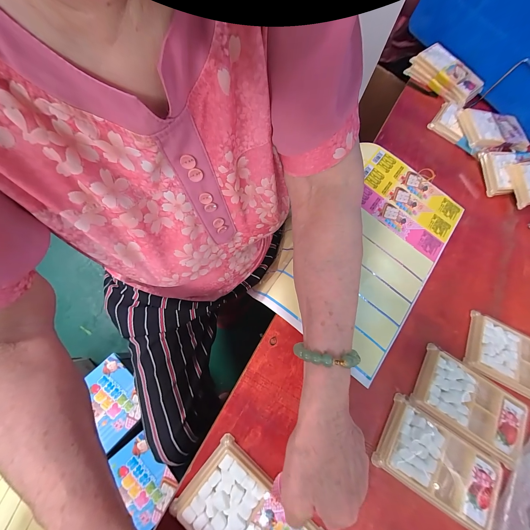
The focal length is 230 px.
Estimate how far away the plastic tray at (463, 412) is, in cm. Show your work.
Endpoints: (419, 371), (524, 441)
Actual size ≈ 15.4 cm
Apparent size = √((524 - 419)² + (441 - 371)²) = 126 px
Depth = focal length · actual size / apparent size = 230 · 15.4 / 126 = 28.1 cm
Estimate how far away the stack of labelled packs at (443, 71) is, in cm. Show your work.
Endpoints: (416, 55), (470, 100)
Actual size ≈ 14.1 cm
Apparent size = √((470 - 416)² + (100 - 55)²) = 70 px
Depth = focal length · actual size / apparent size = 230 · 14.1 / 70 = 46.3 cm
